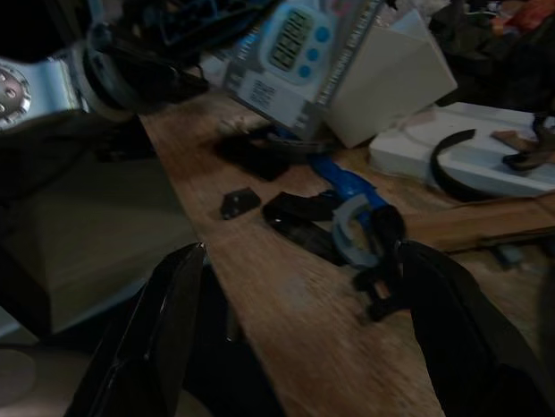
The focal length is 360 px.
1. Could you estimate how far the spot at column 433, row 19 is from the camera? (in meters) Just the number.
0.346
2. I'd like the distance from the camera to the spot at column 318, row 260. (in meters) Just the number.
0.219
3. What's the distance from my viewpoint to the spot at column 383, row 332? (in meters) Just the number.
0.180
